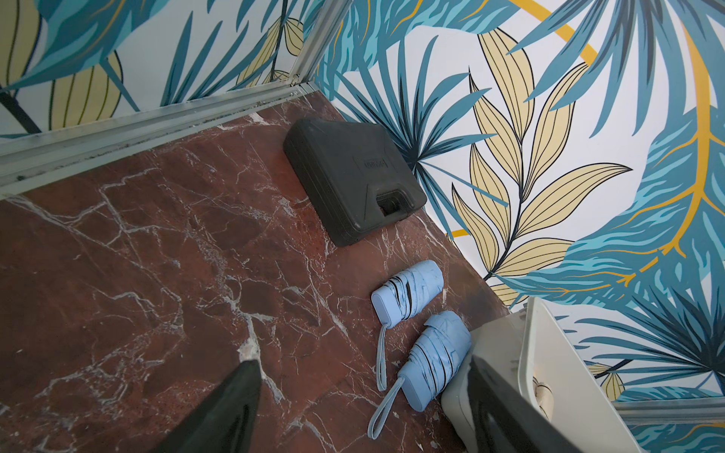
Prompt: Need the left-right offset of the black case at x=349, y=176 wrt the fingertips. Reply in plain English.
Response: Roughly 0.7 in to the left for the black case at x=349, y=176.

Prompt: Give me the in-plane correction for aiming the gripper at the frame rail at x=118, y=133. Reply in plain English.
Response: Shift it 10.9 in to the left and 1.8 in up.

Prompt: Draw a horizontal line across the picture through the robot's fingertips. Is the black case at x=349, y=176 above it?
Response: Yep.

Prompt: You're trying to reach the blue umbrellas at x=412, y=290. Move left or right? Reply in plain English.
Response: Easy: right.

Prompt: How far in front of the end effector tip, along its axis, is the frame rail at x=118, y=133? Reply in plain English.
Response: Approximately 9.4 in.

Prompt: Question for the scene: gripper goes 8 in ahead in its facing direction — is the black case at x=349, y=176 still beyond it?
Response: yep

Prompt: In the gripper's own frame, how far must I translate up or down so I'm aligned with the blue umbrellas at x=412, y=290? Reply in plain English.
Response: For the arm to point straight at the blue umbrellas at x=412, y=290, its up/down shift in the gripper frame is 7.0 in down.

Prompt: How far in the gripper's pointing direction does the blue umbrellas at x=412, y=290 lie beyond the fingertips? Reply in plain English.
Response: That'd be 9.9 in.

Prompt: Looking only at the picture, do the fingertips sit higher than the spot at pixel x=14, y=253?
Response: Nope.

